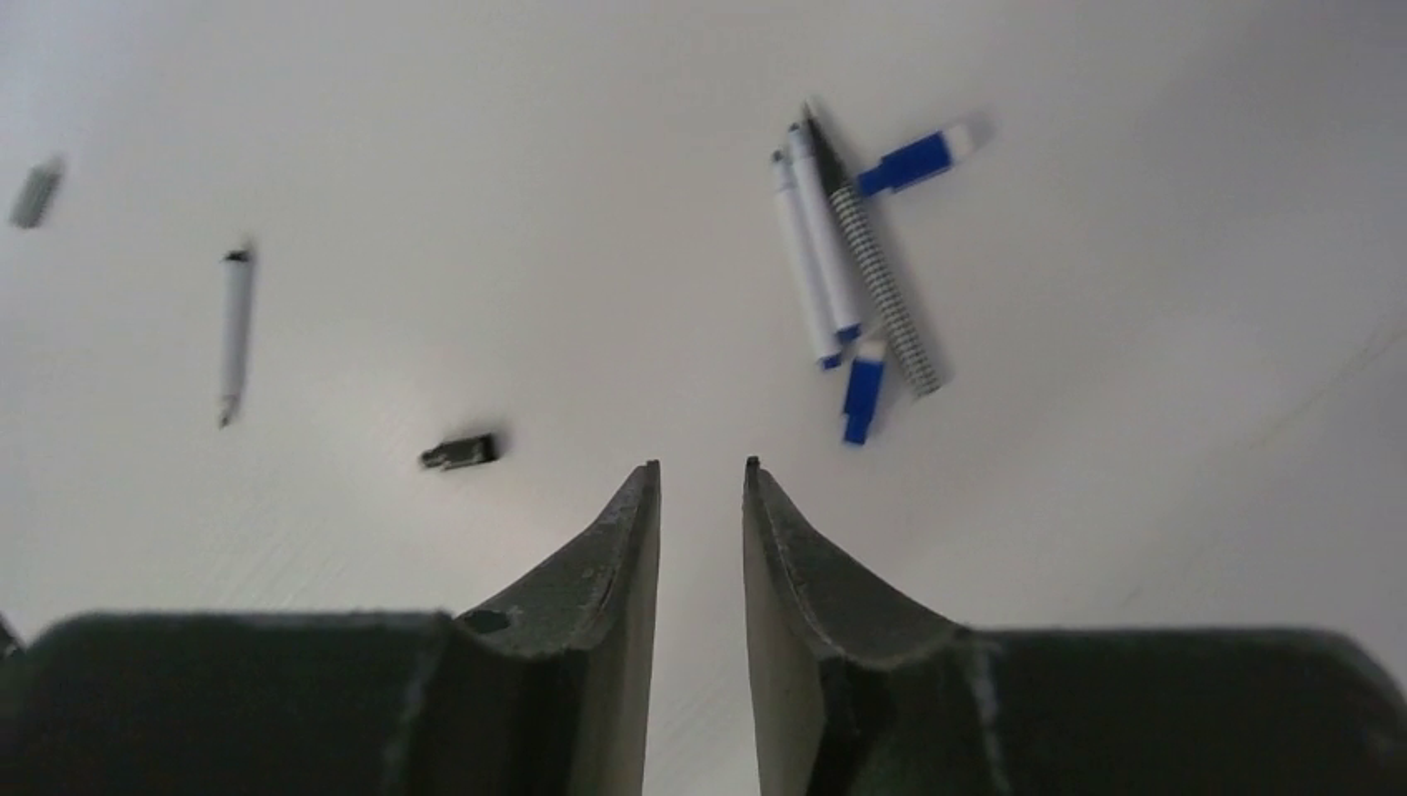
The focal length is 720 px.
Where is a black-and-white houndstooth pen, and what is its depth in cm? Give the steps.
Position in the image: (906, 340)
Edges: (805, 116), (928, 392)
Span in the image = √((928 - 805)² + (392 - 116)²) = 302 px
True span ≈ 11.7 cm
Depth = focal length × true span / span in the image = 720 × 11.7 / 302 = 27.9 cm
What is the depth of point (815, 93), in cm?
27.7
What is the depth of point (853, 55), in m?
0.27
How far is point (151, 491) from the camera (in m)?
0.38
